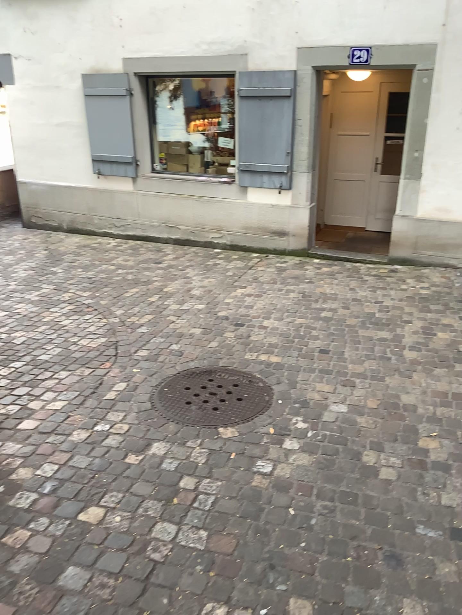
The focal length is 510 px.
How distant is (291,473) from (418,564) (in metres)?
0.67

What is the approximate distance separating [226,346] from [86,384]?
3.41ft

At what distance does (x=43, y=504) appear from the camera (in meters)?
2.21

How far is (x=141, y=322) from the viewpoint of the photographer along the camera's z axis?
428cm

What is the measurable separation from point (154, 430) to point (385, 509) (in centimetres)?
124

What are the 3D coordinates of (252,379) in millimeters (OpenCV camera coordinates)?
(145, 506, 3281)

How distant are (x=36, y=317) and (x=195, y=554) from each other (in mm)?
3175

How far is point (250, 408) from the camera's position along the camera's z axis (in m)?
2.95

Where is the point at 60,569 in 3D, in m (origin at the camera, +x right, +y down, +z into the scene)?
(-0.62, 0.99, 1.87)

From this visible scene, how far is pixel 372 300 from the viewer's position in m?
4.56

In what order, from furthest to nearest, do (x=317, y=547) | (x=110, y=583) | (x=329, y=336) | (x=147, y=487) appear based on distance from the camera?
(x=329, y=336) > (x=147, y=487) > (x=317, y=547) > (x=110, y=583)

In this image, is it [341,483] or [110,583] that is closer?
[110,583]

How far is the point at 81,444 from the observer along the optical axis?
2.63m

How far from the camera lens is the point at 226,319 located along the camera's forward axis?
426 cm

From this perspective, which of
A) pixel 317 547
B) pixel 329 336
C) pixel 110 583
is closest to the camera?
pixel 110 583

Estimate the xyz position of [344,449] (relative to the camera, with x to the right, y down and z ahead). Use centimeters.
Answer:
(57, 74, 254)

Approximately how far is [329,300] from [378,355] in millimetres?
1141

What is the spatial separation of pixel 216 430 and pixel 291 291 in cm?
240

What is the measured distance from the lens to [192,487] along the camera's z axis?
229 centimetres

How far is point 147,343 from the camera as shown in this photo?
12.7 feet

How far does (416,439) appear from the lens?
2592 mm

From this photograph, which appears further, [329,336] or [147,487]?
[329,336]

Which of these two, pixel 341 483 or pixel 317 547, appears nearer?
pixel 317 547
